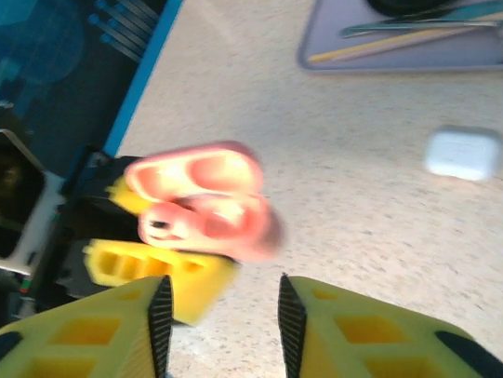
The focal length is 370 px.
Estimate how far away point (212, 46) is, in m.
0.668
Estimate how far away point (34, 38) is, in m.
0.675
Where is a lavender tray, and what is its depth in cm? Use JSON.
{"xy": [341, 7], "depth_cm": 50.4}
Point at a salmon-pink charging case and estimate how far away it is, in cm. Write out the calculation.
Position in the image: (209, 208)
Opposite edges: (139, 220), (261, 196)
Apparent size = sqrt((261 - 139)^2 + (220 - 196)^2) = 124 px
True size: about 5.1 cm
Depth = focal length * true size / apparent size = 370 * 5.1 / 124 = 15.2 cm
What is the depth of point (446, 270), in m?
0.325
